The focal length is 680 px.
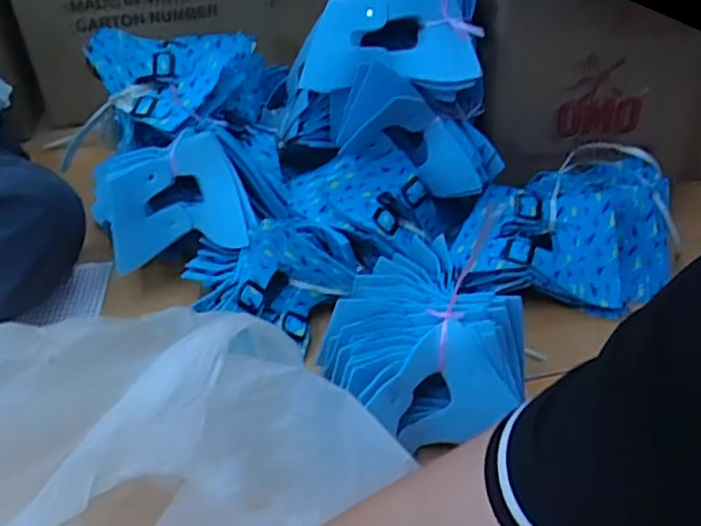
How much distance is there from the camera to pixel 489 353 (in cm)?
60.7

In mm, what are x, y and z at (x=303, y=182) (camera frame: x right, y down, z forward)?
(-59, -102, 862)

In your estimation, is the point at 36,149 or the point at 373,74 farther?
the point at 36,149

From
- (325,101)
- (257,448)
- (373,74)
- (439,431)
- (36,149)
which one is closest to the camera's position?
(257,448)

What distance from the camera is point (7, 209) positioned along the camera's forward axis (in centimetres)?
72.4

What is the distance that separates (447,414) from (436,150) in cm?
32.1

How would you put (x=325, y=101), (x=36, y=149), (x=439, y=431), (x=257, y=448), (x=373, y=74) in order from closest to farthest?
(x=257, y=448) → (x=439, y=431) → (x=373, y=74) → (x=325, y=101) → (x=36, y=149)

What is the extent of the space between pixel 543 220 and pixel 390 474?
0.416 meters

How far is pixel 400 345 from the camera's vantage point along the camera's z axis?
0.614m

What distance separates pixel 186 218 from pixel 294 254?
0.516ft

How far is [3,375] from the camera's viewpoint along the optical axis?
1.512ft

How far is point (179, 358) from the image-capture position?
526 mm

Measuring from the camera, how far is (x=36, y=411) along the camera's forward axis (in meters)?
0.479

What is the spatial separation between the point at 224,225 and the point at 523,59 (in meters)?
0.410

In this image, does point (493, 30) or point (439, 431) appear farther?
point (493, 30)

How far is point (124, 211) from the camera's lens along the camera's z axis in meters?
0.782

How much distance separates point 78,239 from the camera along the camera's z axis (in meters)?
0.833

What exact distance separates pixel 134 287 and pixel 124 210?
0.577 feet

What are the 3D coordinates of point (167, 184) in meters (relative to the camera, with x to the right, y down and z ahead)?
(-0.212, -0.091, 0.789)

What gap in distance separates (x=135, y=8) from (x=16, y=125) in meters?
0.311

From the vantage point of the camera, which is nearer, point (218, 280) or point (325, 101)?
point (218, 280)

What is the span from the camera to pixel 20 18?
45.93 inches

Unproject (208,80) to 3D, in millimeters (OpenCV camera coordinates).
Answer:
(-169, -217, 812)
